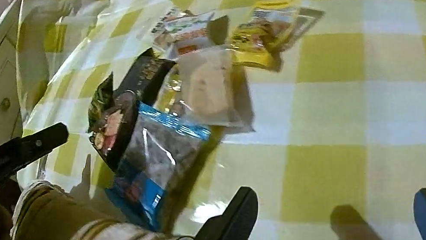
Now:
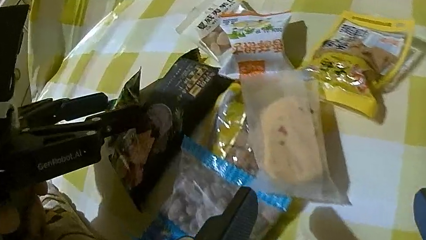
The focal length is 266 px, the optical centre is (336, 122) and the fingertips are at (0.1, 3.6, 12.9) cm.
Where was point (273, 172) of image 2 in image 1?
[194, 108]
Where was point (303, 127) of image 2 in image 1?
[216, 78]
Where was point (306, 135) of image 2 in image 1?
[217, 83]
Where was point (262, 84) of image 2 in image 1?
[191, 58]
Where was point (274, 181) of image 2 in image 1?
[195, 116]
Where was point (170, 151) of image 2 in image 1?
[134, 119]
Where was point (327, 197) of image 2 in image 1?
[233, 124]
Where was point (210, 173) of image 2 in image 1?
[157, 124]
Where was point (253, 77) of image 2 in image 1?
[186, 55]
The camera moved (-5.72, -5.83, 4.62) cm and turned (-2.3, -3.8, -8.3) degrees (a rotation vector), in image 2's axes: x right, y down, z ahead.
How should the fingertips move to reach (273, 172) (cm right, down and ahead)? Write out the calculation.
In image 1: (194, 108)
Lens distortion: noticeable, but triangulation still works here
With the camera's turn undone = (194, 108) rotated by (2.3, 3.8, 8.3) degrees = (219, 79)
Shift in y = 79 - 172 = -93 px
Pixels from centre = 79 - 122 = -43 px
Depth = (focal length * move down - pixels from centre * move ahead) / shift = (266 * (-5.83) - (-43) * 4.62) / (-93) = (-1550.78 - (-198.66)) / (-93) = -1352.12 / (-93) = 14.5 cm
Right of the camera = (x - centre x) * depth / focal length = (273 - 336) * 14.5 / 266 = -3.4 cm
Down from the camera = (y - centre y) * depth / focal length = (172 - 122) * 14.5 / 266 = 2.7 cm
Offset = (right, down, depth) - fingertips = (-3.4, 2.7, 14.5) - (0.1, 3.6, 12.9) = (-3.5, -0.9, 1.6) cm
If I closed now, would that point be between the fingertips? no
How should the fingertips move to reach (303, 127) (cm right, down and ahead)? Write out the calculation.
In image 1: (216, 78)
Lens distortion: too large to triangulate
Estimated depth ≈ 15.3 cm
Right of the camera = (x - centre x) * depth / focal length = (303 - 336) * 15.3 / 266 = -1.9 cm
Down from the camera = (y - centre y) * depth / focal length = (127 - 122) * 15.3 / 266 = 0.3 cm
Offset = (right, down, depth) - fingertips = (-1.9, 0.3, 15.3) - (0.1, 3.6, 12.9) = (-2.0, -3.3, 2.4) cm
If I closed now, would that point be between the fingertips? no
